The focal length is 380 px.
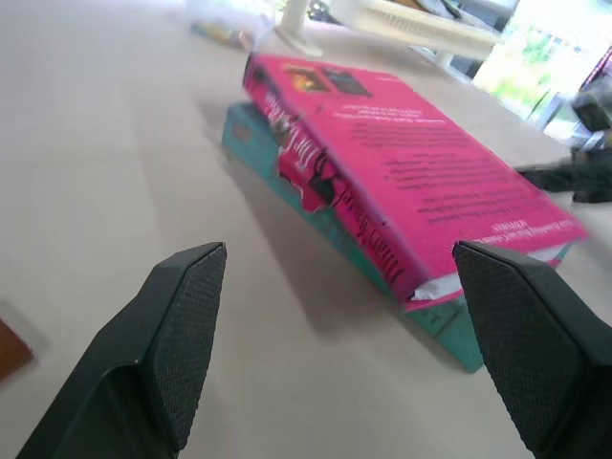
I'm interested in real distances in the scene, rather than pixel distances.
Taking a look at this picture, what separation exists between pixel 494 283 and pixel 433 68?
29.29 inches

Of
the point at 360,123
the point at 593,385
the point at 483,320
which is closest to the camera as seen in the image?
the point at 593,385

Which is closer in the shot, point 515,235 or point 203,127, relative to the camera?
point 515,235

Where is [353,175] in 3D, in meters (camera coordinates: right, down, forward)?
(0.025, -0.030, 0.203)

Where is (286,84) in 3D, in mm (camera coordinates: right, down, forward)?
(-14, -102, 261)

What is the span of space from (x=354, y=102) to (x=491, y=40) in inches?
18.94

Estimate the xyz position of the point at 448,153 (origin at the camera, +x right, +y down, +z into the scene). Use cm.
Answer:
(9.9, -5.4, 26.1)

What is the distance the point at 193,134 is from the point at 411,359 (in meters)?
0.218

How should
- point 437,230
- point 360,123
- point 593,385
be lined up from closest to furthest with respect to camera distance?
point 593,385 < point 437,230 < point 360,123

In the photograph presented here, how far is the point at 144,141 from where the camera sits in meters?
0.259

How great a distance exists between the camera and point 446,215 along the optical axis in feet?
0.651

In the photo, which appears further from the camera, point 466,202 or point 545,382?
point 466,202

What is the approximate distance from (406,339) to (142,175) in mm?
183

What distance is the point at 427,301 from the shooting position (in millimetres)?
174

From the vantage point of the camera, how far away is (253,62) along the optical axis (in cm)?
28.1

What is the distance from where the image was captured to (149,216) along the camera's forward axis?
208 millimetres

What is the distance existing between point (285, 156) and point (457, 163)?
0.379 ft

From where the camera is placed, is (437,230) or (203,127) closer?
(437,230)

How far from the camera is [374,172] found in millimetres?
211

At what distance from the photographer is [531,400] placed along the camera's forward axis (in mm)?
69

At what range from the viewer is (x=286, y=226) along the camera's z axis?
239 mm

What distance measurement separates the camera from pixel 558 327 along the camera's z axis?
6.2cm

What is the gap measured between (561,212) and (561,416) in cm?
22.5
